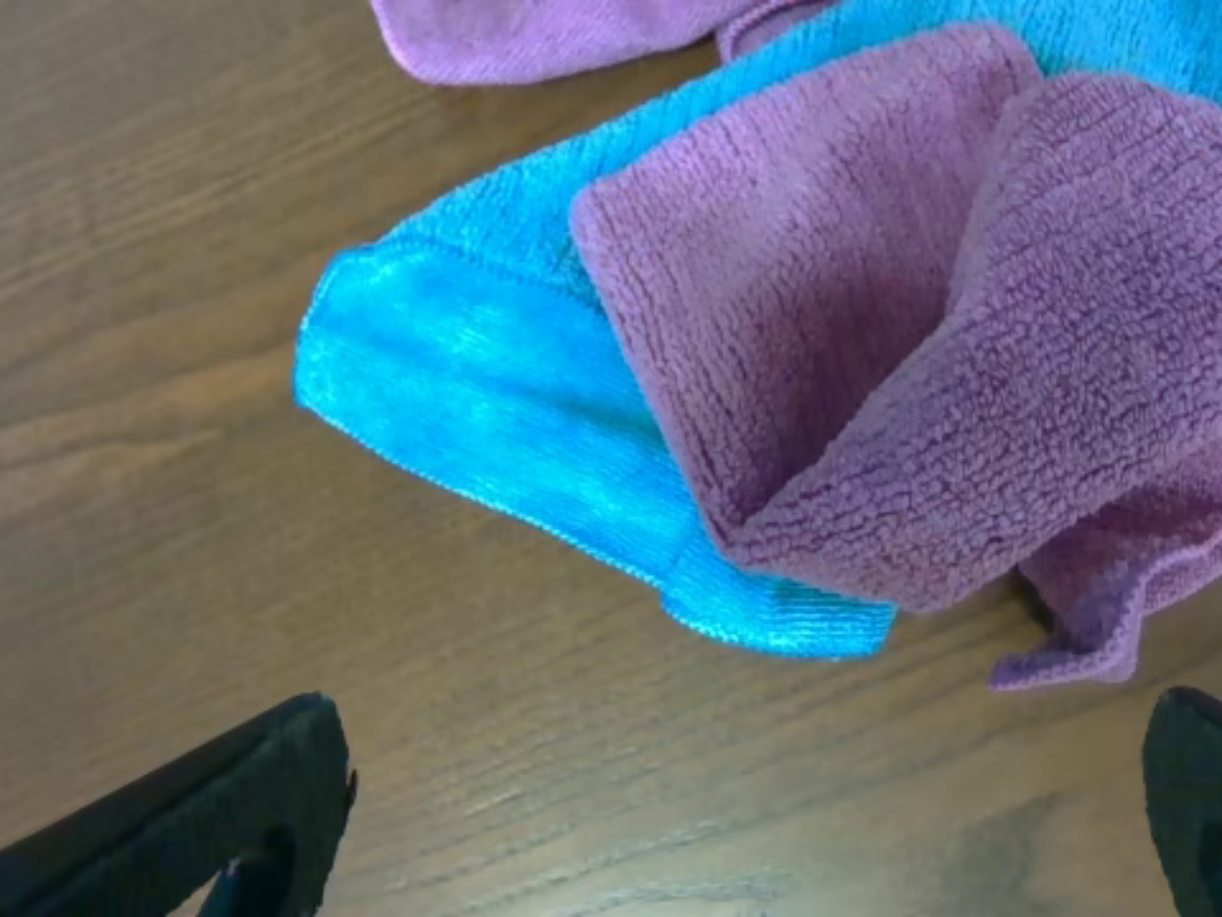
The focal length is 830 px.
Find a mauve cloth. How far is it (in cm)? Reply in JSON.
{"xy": [1037, 342], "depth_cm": 14.4}
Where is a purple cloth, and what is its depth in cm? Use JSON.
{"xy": [467, 42], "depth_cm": 25.1}
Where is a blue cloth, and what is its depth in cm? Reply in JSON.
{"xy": [462, 368], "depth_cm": 24.2}
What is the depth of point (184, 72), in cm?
28.7
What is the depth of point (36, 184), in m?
0.285
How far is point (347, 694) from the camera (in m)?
0.232
